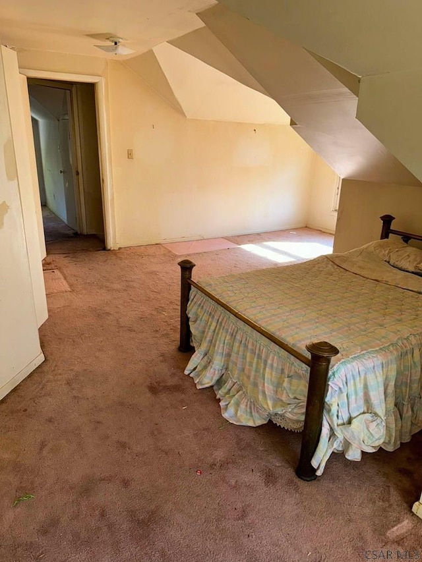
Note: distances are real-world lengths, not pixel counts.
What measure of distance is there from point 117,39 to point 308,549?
376 centimetres

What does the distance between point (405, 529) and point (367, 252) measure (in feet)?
6.72

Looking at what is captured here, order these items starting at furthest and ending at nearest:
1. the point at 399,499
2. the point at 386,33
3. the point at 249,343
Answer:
the point at 249,343 > the point at 399,499 > the point at 386,33

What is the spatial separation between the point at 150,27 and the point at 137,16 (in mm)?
299

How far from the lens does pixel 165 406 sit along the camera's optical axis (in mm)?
2158

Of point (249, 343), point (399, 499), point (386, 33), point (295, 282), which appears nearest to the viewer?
point (386, 33)

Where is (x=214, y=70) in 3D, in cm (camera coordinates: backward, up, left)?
(-436, 235, -4)

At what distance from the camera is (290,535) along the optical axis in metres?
1.45

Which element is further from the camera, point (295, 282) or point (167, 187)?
point (167, 187)

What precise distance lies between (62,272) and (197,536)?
132 inches

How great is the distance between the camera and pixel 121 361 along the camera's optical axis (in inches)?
101

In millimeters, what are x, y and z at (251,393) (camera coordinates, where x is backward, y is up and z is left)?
(-1985, -575, -207)

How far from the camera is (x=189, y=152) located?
5266mm

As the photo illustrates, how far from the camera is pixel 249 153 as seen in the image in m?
5.77

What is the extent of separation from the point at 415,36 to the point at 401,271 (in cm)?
201

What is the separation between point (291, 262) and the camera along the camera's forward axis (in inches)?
184

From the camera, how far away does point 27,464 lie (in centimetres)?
175

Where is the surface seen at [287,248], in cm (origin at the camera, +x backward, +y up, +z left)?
(-535, 45, -105)

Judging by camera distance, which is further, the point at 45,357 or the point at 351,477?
the point at 45,357

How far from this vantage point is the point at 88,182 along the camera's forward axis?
5578mm

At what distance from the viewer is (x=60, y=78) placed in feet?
13.8

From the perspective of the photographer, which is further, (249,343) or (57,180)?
(57,180)

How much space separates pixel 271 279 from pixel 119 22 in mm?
2172
